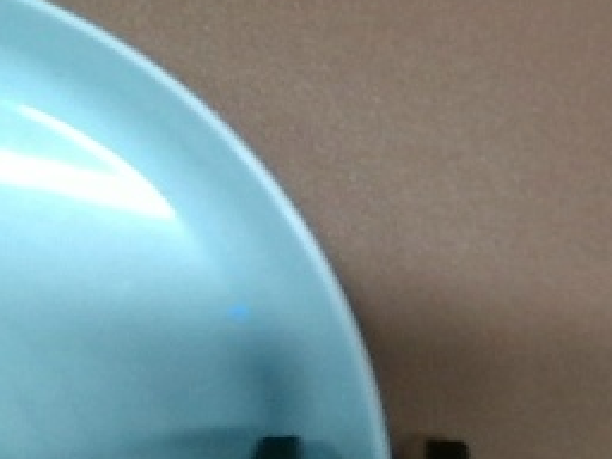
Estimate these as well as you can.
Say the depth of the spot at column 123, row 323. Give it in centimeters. 15.9 centimeters
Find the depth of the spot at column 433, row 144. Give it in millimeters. 169 millimeters
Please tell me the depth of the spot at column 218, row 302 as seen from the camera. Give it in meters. 0.158 meters
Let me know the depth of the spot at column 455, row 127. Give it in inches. 6.6 inches
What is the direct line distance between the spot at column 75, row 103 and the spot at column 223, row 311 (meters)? 0.042 meters
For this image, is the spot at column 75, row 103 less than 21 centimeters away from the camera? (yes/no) Yes
